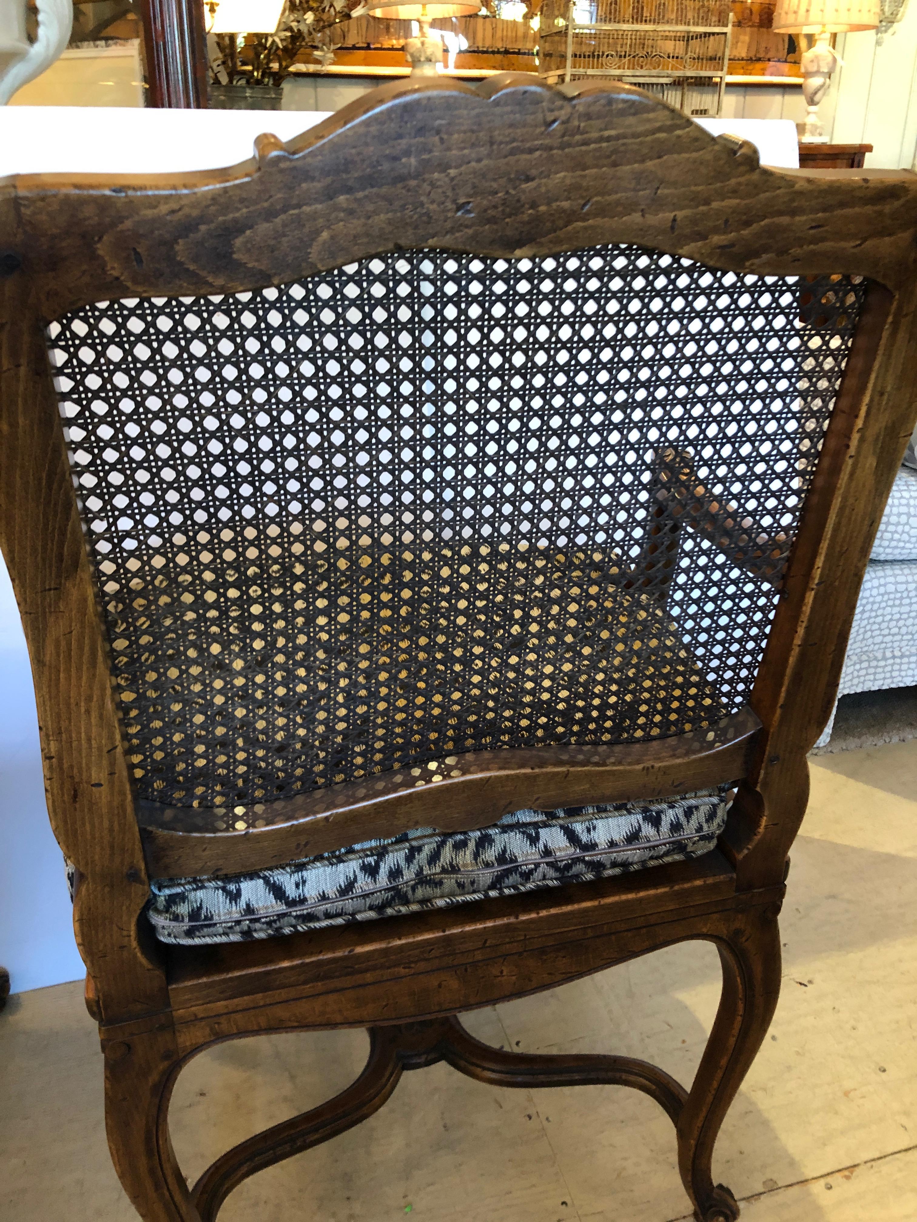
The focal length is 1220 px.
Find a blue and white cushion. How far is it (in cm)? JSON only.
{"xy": [435, 869], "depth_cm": 90.2}
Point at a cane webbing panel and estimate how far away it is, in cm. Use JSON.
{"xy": [434, 509], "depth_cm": 76.8}
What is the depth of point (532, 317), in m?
0.717
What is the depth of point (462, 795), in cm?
85.4
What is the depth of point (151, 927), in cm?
86.5
